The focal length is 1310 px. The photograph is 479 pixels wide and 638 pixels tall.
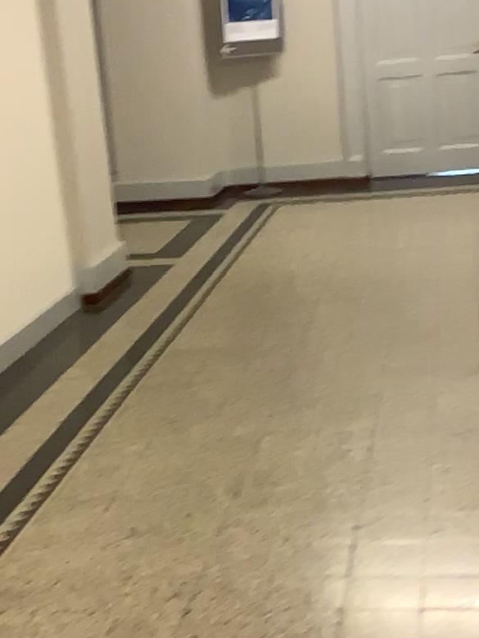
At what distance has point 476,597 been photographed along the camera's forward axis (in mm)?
3299

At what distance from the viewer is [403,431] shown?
15.0ft

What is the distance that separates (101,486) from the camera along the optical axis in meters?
4.28

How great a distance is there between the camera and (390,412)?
4.76 m

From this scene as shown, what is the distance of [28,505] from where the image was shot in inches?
164

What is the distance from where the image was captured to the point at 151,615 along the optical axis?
11.0ft
